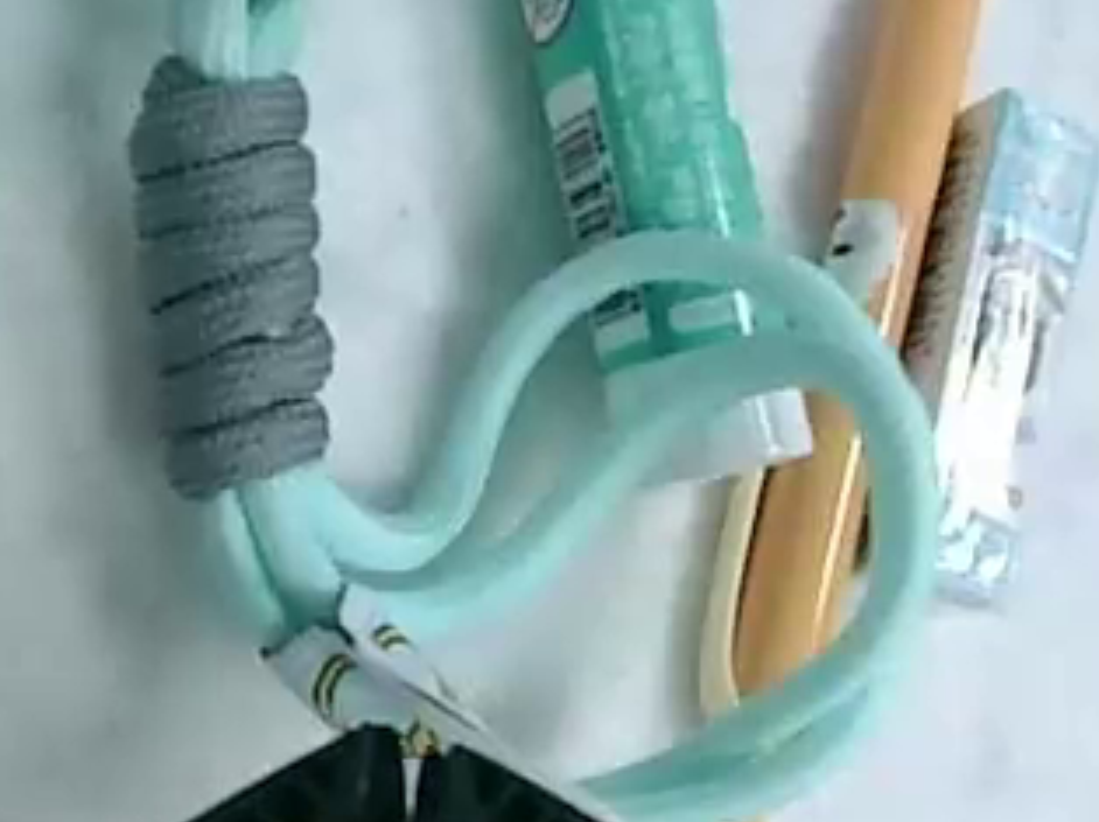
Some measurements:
(1) Check the length of the grey coiled wrap at x=236, y=271. (Unit: centimetres)
Solution: 3.3
(2) what is distance of the slim yellow pencil at x=894, y=222 to the camera
(Unit: centimetres)
Solution: 17.3
(3) How far is the grey coiled wrap at x=236, y=271 from where the picture was taken in centimetres?
Solution: 12.7
(4) How broad is the grey coiled wrap at x=236, y=271 in centimetres?
Solution: 1.5
(5) How far from the camera would you say the green cylindrical tube at x=649, y=120 is in centimetres?
Solution: 14.9
